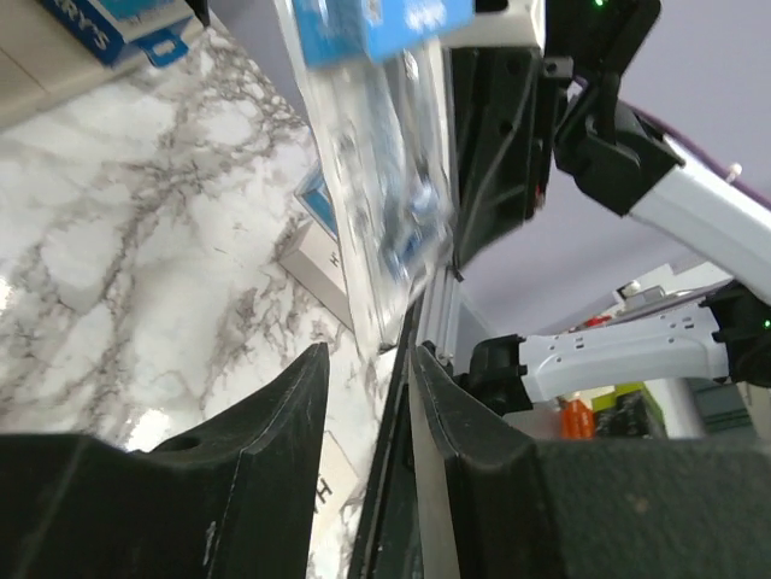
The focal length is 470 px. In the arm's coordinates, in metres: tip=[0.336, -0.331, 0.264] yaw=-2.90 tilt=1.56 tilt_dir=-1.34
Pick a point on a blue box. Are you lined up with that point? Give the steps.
Blue box: pixel (339, 30)
Spot straight below the gripper: (57, 500)
Gap right in the image ≈ -0.058 m (measured in the arm's xy plane; from this camera angle, the point appears right of the landing spot)
Gap up in the image ≈ 0.069 m
Image right, in the arm's axes = (cos(yaw), sin(yaw)) = (cos(-2.90), sin(-2.90)) = (-0.971, -0.239)
Image up, in the arm's axes = (-sin(yaw), cos(yaw)) = (0.239, -0.971)
Move = gap right × image right + gap up × image up = -0.058 × (-0.971, -0.239) + 0.069 × (0.239, -0.971) = (0.073, -0.053) m
Target = tip + move = (0.336, -0.331) + (0.073, -0.053) = (0.409, -0.384) m
Length of the move = √(0.073² + (-0.053)²) = 0.090 m
Lined up (within 0.02 m)? 0.090 ≥ 0.02, so no
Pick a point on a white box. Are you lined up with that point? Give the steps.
White box: pixel (311, 253)
Spot straight below the gripper: (57, 500)
Gap right in the image ≈ 0.127 m
Gap up in the image ≈ 0.268 m
Image right, in the arm's axes = (cos(yaw), sin(yaw)) = (cos(-2.90), sin(-2.90)) = (-0.971, -0.239)
Image up, in the arm's axes = (-sin(yaw), cos(yaw)) = (0.239, -0.971)
Move = gap right × image right + gap up × image up = 0.127 × (-0.971, -0.239) + 0.268 × (0.239, -0.971) = (-0.059, -0.291) m
Target = tip + move = (0.336, -0.331) + (-0.059, -0.291) = (0.277, -0.622) m
Length of the move = √((-0.059)² + (-0.291)²) = 0.297 m
Lined up (within 0.02 m)? 0.297 ≥ 0.02, so no
